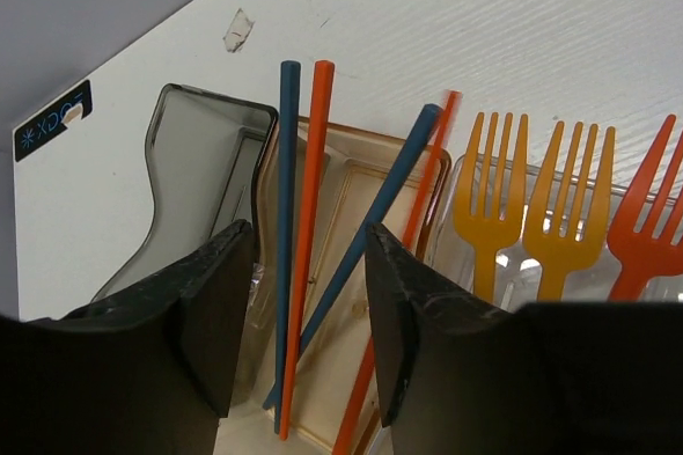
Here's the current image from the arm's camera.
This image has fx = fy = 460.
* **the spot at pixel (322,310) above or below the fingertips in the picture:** below
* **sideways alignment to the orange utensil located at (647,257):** right 103 mm
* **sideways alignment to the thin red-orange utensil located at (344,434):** right 16 mm
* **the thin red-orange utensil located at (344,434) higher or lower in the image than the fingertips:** lower
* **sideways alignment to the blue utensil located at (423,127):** right 40 mm
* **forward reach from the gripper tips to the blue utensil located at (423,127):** 35 mm
